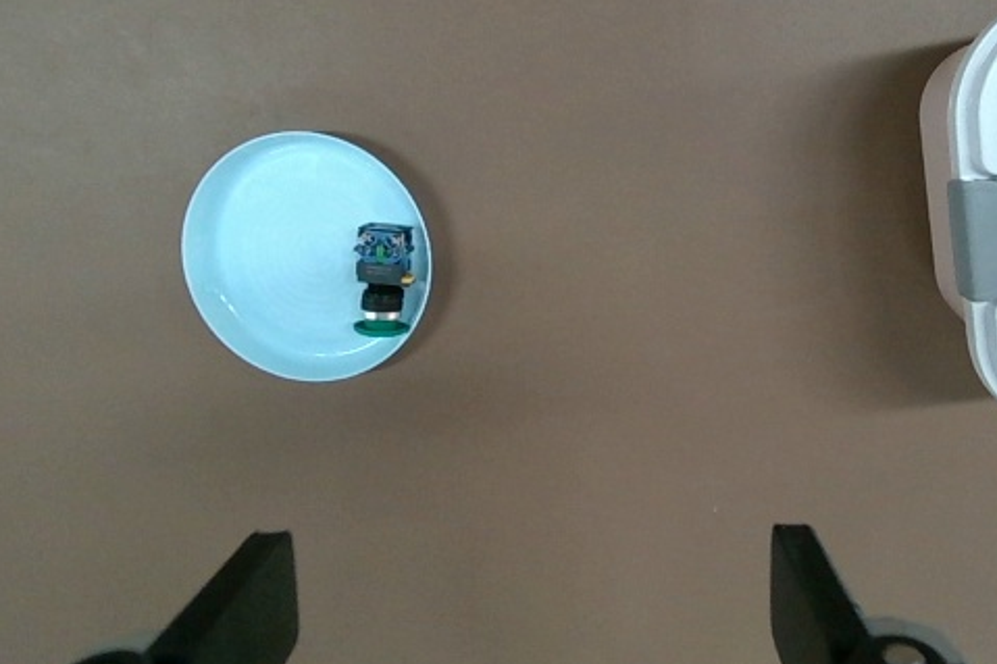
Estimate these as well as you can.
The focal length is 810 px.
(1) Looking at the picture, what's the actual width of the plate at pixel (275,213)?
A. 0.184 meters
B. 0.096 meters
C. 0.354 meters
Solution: A
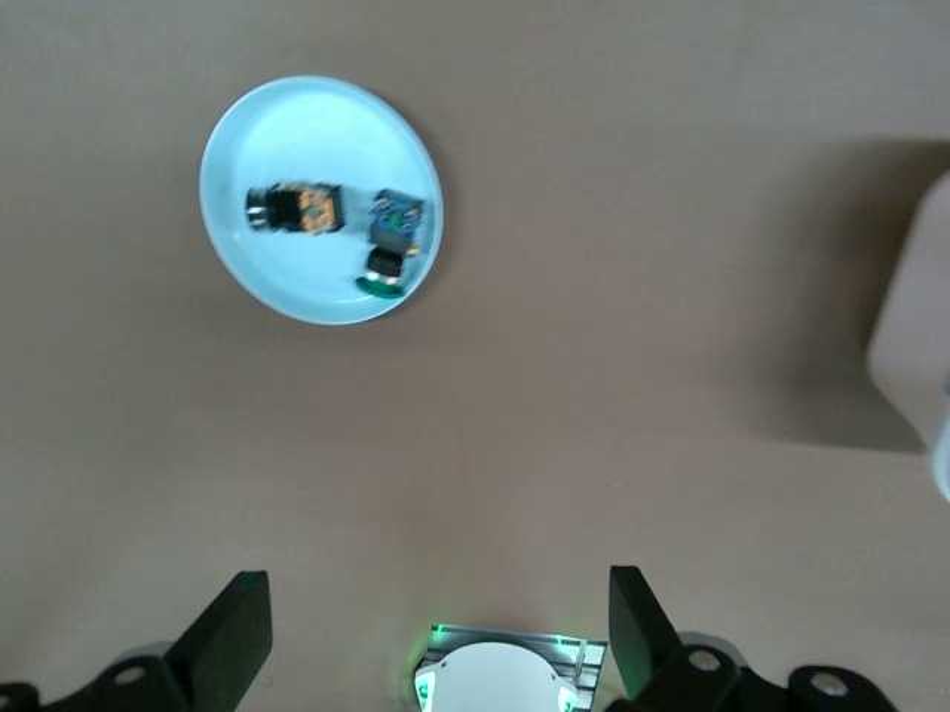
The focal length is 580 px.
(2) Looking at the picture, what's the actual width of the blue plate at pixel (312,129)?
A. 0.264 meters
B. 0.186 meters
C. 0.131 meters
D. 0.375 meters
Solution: B
